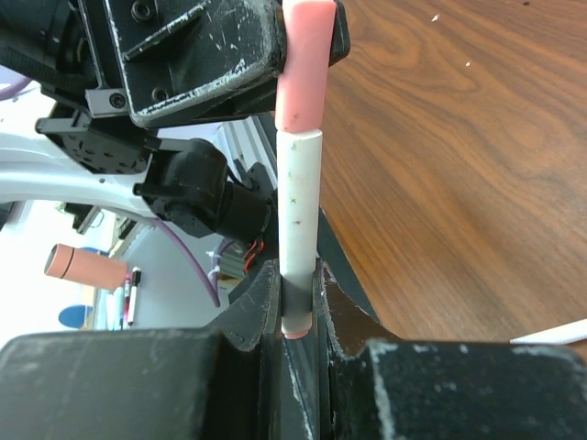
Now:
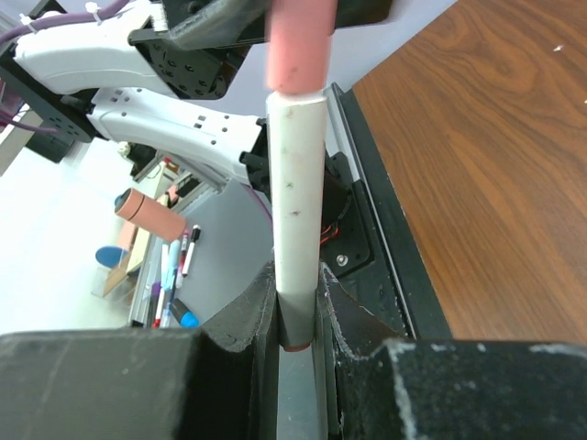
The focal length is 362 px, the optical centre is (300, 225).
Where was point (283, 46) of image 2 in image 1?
moved
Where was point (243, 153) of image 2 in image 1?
[136, 185]
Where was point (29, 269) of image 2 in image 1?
out of view
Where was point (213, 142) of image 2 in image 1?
[101, 181]
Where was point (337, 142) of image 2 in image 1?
[254, 153]
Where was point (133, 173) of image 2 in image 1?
[75, 226]
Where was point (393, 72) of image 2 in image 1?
hidden
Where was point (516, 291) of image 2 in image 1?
[436, 270]
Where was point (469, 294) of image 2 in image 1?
[394, 283]
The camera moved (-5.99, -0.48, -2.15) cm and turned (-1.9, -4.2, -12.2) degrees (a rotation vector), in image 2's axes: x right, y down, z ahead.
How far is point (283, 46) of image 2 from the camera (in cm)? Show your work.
In image 1: it moved, so can't triangulate
Estimated depth ≈ 6.8 cm
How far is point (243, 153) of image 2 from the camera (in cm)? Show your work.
In image 1: (136, 185)
Lens distortion: small
With the camera's turn undone = (136, 185) rotated by (1.9, 4.2, 12.2) degrees = (179, 144)
Parallax in x = 179 - 243 = -64 px
Pixels from centre = 179 - 300 = -121 px
Depth = (focal length × move right - pixels from centre × move ahead) / parallax = (362 × (-5.99) - (-121) × (-2.15)) / (-64) = (-2168.38 - 260.15) / (-64) = -2428.53 / (-64) = 37.9 cm
